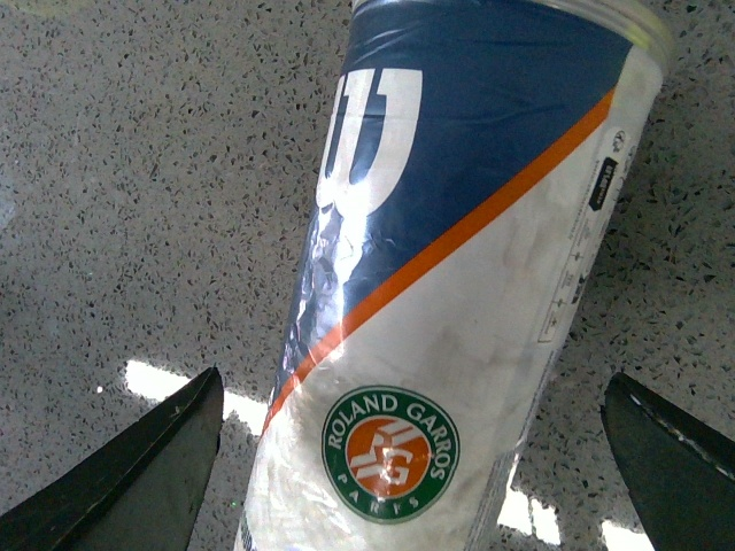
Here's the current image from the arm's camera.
**Question:** how far left-right is the can relative to the hand
Report lengths in meters. Return JSON. Count right as positive.
**Answer:** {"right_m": 0.012}

**Question:** camera image wise should i go up or down to be aiming at the can
Return JSON.
**Answer:** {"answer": "up"}

